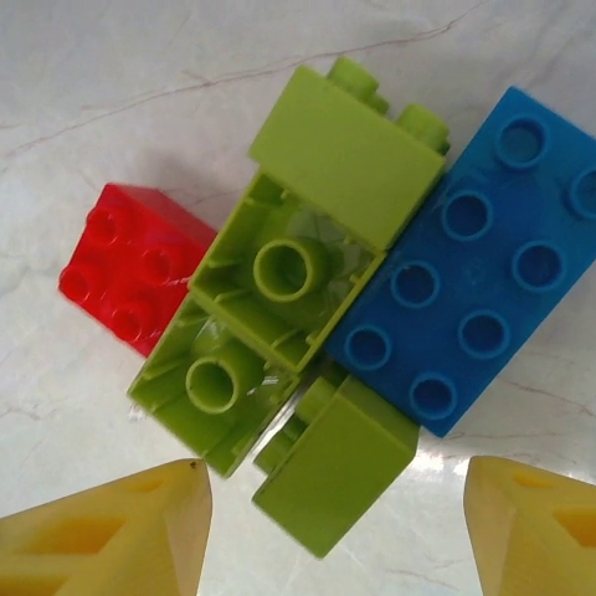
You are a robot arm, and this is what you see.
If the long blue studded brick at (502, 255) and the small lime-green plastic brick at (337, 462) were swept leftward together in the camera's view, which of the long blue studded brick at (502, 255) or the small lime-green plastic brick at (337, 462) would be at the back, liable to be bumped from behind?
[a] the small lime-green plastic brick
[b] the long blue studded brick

b

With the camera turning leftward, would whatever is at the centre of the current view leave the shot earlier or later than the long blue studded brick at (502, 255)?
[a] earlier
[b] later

b

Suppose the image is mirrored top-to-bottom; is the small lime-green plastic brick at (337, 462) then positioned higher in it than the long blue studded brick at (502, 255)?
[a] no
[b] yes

b

